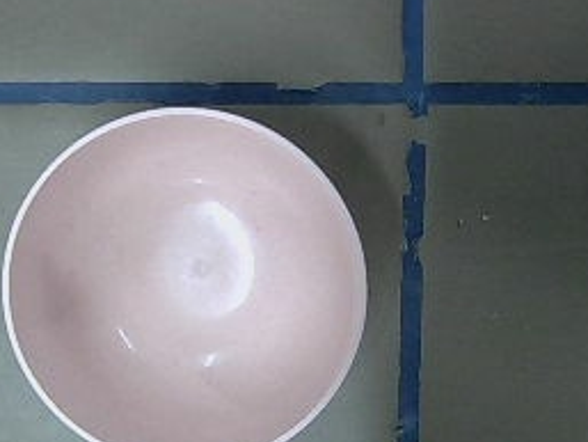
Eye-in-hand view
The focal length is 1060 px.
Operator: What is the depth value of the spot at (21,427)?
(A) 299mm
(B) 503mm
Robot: B
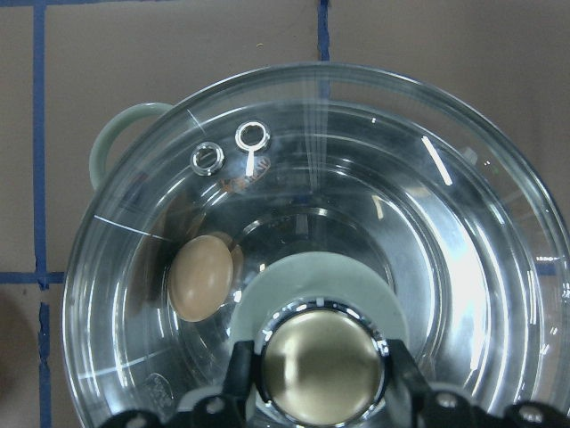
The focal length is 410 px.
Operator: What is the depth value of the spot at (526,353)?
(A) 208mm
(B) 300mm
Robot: A
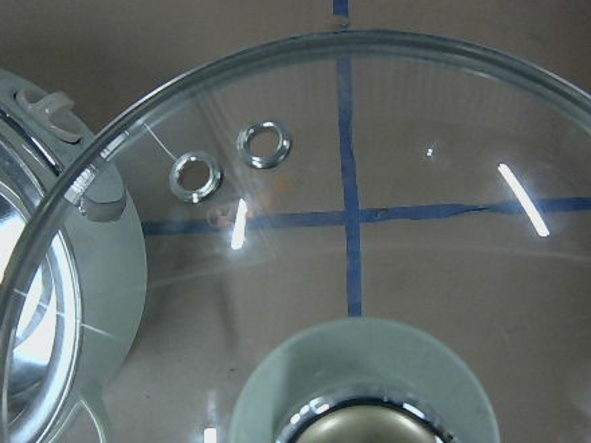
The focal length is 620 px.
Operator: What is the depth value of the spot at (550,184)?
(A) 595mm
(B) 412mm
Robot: B
